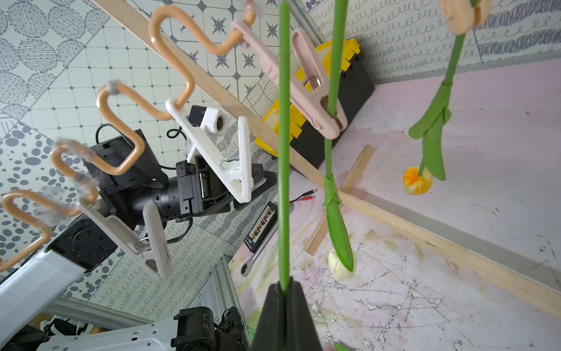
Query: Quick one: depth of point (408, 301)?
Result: Around 30.3 cm.
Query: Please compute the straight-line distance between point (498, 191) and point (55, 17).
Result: Somewhere around 86.7 cm.
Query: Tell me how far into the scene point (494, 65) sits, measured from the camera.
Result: I'd say 41.0 cm.
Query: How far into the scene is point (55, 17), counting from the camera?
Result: Approximately 44.7 cm.
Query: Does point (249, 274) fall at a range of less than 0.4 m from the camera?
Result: no
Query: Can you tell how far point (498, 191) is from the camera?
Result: The depth is 29.7 cm.
